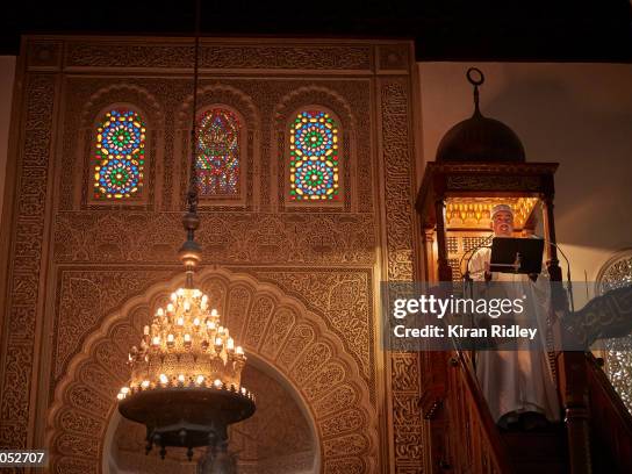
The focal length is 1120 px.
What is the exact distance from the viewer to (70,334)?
7906 millimetres

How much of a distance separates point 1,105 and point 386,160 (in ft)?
9.77

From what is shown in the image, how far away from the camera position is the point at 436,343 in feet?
23.7

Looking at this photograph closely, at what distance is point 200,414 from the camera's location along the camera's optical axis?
20.6ft

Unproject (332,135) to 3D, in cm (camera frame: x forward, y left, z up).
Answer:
(868, -13, 79)

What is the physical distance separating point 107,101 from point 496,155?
10.1 ft

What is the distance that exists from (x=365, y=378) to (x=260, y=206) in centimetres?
151

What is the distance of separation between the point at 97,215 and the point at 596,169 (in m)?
3.78

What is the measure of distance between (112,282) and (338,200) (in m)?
1.78

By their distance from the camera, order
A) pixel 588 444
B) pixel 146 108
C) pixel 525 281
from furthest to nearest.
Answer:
pixel 146 108
pixel 525 281
pixel 588 444

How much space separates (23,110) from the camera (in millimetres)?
8578

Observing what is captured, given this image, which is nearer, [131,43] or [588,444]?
[588,444]

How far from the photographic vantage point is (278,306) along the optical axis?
8055mm

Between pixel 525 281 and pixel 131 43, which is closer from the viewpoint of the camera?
pixel 525 281

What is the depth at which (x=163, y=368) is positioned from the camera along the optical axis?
6.21 m

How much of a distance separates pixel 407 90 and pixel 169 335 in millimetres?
3346

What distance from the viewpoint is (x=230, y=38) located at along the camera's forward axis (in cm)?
884

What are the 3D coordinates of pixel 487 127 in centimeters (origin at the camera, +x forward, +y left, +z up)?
(777, -119, 76)

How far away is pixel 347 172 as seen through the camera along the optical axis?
851 cm

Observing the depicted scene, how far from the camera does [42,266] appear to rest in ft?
26.5

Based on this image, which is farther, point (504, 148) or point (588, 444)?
point (504, 148)

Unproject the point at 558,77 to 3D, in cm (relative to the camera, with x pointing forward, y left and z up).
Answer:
(886, -192, 126)

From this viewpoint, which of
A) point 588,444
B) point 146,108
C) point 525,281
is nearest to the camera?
point 588,444
